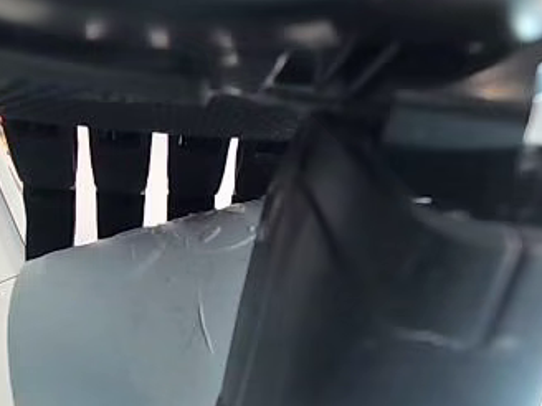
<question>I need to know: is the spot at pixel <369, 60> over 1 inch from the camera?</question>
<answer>Yes</answer>
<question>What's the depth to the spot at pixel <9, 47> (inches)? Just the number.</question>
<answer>2.1</answer>
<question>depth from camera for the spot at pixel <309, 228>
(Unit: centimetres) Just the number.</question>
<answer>5.8</answer>
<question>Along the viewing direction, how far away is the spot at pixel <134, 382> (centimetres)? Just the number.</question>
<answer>9.2</answer>
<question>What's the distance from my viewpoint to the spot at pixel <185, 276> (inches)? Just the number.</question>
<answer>3.8</answer>
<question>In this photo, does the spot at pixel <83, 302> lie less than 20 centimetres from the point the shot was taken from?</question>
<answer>Yes</answer>
